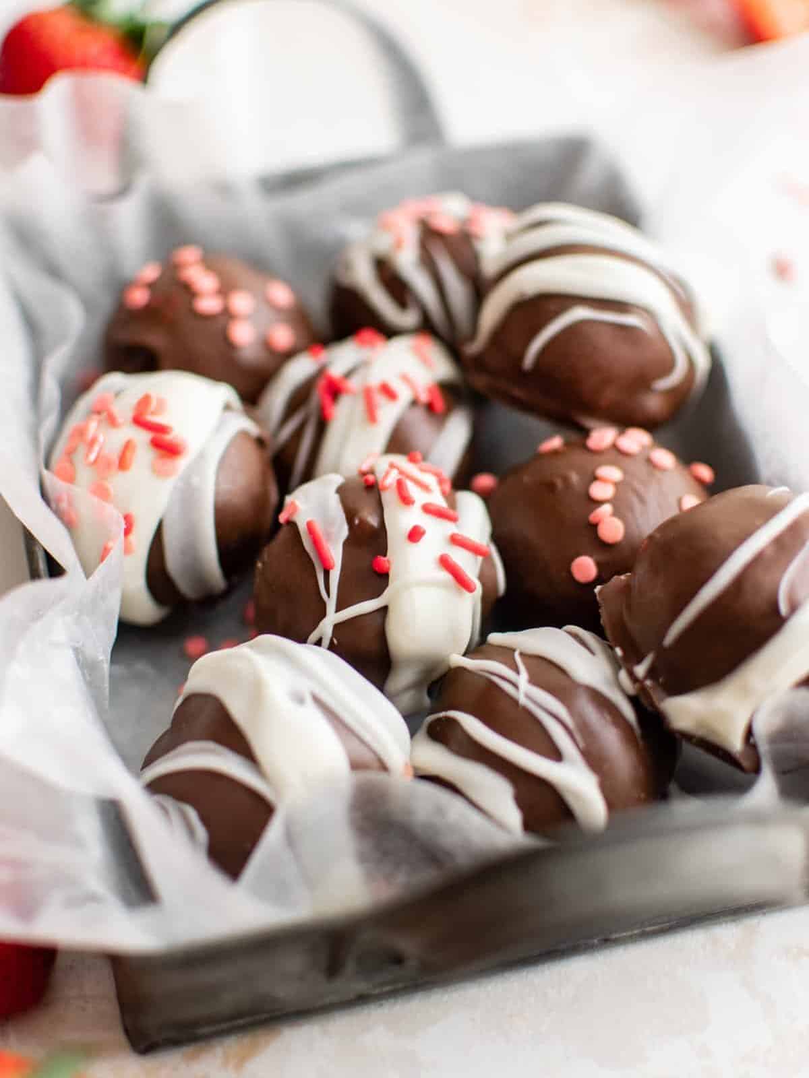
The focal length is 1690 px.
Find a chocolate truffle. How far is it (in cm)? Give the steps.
Position in the image: (267, 740)
Edge pixels: (156, 794), (372, 688)
Apparent size = √((372 − 156)² + (794 − 688)²) = 241 px
Physical size ≈ 3.5 cm
Distance = focal length × physical size ÷ apparent size = 1690 × 3.5 ÷ 241 = 24.5 cm
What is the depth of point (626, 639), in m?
0.259
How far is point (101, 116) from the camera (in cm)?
34.1
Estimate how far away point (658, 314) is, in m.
0.306
